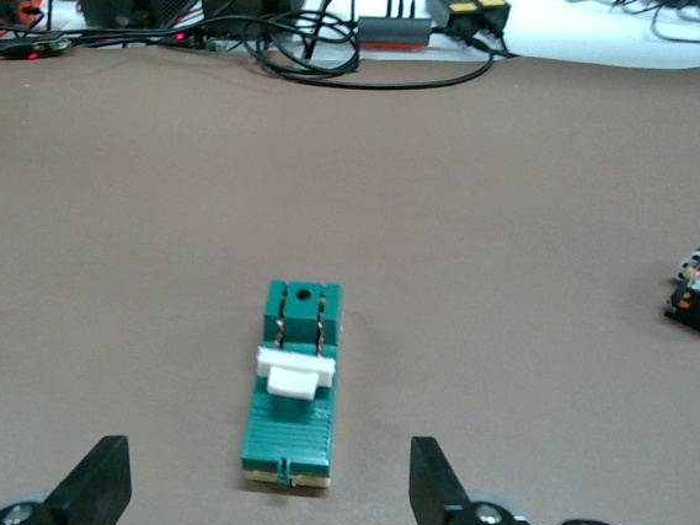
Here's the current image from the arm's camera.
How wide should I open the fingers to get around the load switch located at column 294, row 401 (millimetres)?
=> About 43 millimetres.
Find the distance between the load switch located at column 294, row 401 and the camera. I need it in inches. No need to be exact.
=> About 10 inches.
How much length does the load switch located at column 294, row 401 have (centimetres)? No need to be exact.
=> About 11 centimetres.
